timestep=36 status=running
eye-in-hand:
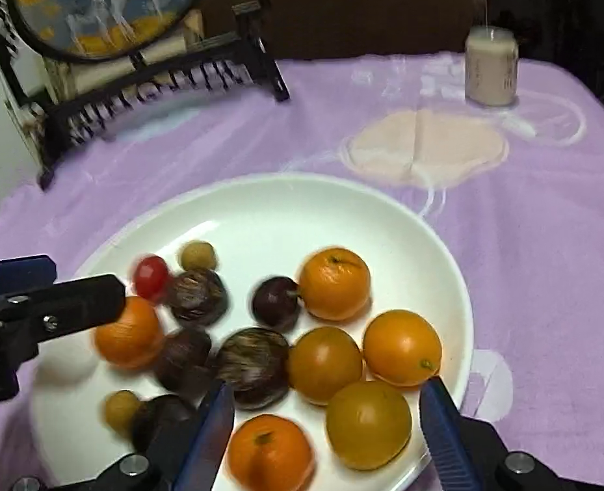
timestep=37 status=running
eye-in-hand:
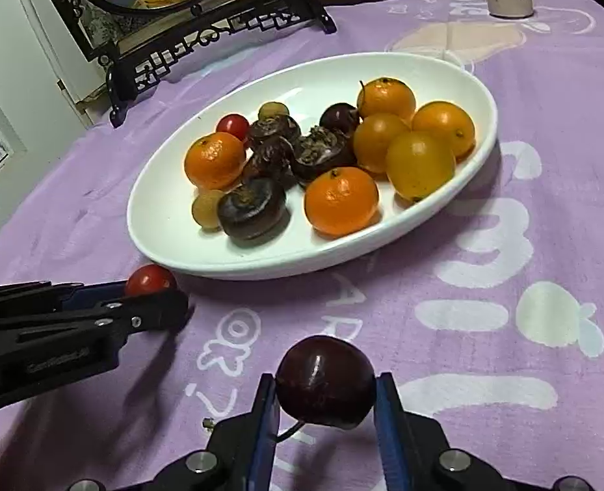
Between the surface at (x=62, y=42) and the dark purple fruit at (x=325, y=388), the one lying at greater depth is the surface at (x=62, y=42).
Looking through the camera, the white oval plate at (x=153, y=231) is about 249 millimetres away.
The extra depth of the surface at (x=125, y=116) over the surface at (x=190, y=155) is 336 millimetres.
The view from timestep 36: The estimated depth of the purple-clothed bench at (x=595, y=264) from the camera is 212 millimetres.
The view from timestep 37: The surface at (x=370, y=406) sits 109 millimetres from the camera.
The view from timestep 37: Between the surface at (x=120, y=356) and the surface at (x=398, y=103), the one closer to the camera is the surface at (x=120, y=356).
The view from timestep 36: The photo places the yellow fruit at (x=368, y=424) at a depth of 140 millimetres.
